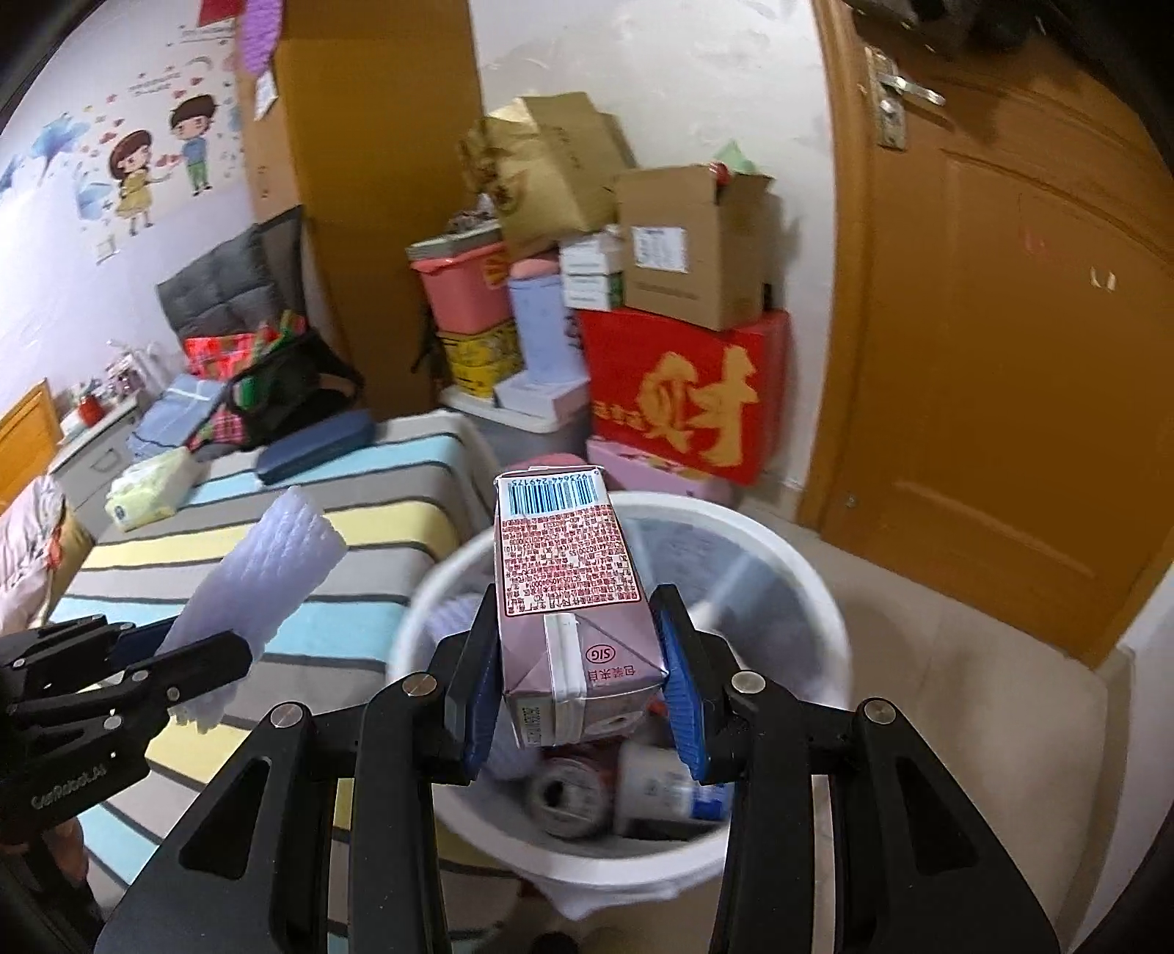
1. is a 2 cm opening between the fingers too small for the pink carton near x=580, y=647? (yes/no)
Yes.
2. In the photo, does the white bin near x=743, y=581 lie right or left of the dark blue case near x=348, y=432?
right
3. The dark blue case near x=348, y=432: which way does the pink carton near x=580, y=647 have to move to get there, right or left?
left
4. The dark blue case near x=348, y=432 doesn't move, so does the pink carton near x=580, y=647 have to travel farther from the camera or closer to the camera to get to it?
farther
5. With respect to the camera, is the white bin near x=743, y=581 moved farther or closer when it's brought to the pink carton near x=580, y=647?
closer
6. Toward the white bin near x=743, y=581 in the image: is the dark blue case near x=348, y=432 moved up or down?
down
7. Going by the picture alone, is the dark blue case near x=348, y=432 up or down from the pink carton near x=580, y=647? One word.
up
